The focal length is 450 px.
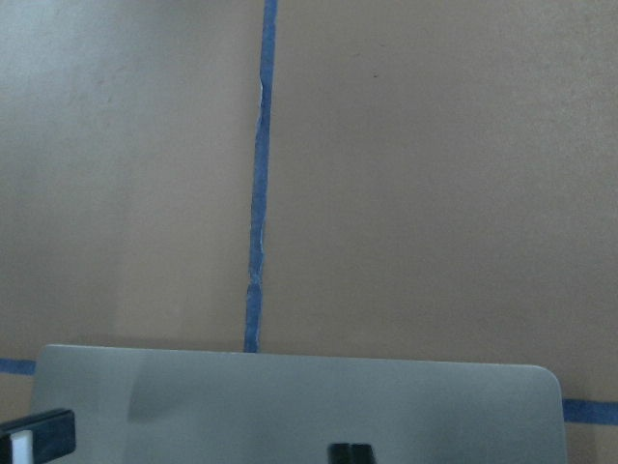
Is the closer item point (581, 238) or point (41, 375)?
point (581, 238)

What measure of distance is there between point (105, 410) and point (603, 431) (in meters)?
0.267

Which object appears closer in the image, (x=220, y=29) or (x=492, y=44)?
(x=492, y=44)

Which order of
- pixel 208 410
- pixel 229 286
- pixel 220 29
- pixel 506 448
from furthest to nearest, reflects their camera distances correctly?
pixel 220 29
pixel 229 286
pixel 208 410
pixel 506 448

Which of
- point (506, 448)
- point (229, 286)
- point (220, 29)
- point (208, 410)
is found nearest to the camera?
point (506, 448)

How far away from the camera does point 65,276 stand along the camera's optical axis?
12.60 inches

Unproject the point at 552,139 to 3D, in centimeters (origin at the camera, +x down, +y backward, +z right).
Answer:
(-4.8, -23.6, 12.8)

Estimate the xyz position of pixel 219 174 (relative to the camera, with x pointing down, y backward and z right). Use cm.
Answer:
(-3.8, -29.9, -6.1)

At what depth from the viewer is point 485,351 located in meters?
0.222

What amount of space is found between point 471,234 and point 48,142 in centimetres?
32.9

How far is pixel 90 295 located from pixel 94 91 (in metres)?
0.165

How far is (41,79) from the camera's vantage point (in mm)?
382

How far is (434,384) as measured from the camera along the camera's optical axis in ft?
0.715

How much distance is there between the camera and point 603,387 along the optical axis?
20.2 cm

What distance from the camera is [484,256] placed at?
23.3 centimetres

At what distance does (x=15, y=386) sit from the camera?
12.21 inches

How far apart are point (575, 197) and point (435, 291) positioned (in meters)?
0.084

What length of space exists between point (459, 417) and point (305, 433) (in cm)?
7.8

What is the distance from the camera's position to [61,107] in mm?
365

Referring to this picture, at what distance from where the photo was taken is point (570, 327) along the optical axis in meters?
0.213

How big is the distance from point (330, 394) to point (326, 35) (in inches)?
8.89

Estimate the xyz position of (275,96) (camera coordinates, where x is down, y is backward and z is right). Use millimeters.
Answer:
(-90, -300, -23)

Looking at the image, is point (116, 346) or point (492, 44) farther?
point (116, 346)
